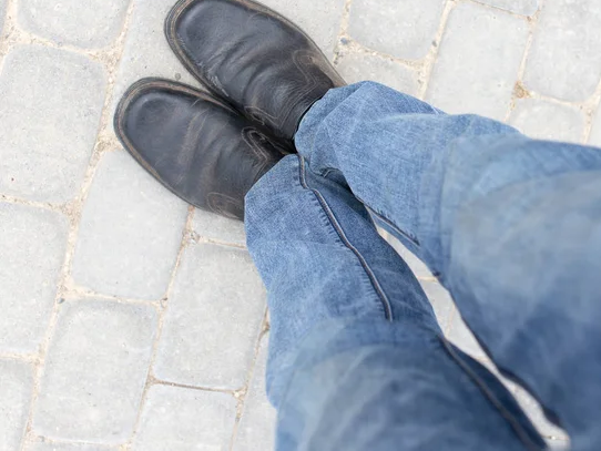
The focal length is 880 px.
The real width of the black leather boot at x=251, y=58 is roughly 4.4 in.
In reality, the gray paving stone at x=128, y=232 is 4.6 in wide.
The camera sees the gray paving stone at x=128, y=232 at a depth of 39.1 in.
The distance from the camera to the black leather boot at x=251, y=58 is 39.8 in.
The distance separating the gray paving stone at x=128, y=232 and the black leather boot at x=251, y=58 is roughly 9.6 in.
